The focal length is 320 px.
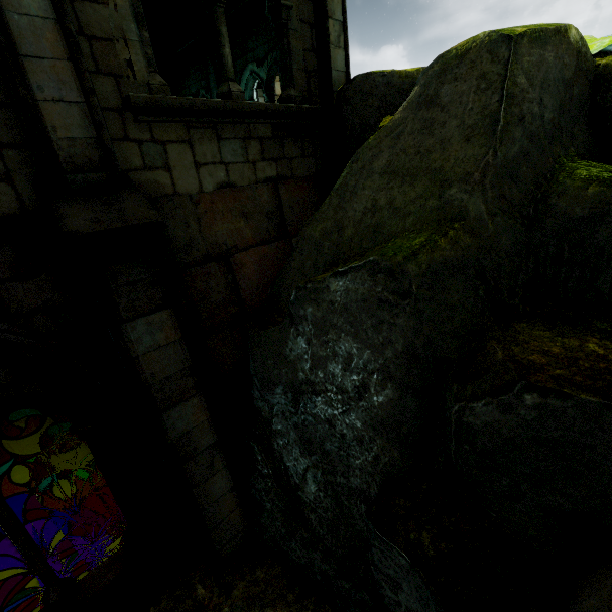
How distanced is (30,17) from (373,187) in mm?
3209

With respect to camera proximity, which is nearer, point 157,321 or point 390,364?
point 390,364

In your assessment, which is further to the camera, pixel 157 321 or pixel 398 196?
pixel 157 321

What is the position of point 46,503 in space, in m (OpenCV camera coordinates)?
(-5.05, 3.87, 6.29)

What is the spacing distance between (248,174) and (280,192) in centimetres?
61

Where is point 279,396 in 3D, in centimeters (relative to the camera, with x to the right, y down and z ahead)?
(-33, 114, 400)

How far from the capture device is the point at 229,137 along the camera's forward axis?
13.8ft

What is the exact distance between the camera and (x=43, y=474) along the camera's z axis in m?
6.99

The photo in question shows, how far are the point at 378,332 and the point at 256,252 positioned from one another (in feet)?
8.26

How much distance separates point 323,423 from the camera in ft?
11.5

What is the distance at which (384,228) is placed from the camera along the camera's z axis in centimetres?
324

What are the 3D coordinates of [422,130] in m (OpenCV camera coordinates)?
(1.09, -1.62, 3.01)

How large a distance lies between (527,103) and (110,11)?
12.6ft

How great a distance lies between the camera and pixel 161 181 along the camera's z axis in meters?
3.74

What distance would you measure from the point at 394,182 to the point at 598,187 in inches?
61.6

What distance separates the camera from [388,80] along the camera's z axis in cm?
436

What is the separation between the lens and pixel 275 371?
397 centimetres

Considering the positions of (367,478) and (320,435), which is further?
(320,435)

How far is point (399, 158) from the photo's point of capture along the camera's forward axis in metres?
3.19

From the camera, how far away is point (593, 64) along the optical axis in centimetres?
277

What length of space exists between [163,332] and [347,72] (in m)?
4.88

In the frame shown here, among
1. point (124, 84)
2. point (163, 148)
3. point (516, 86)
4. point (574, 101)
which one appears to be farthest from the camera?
point (163, 148)

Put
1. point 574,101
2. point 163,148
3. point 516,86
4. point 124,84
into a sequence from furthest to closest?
point 163,148 > point 124,84 > point 574,101 > point 516,86
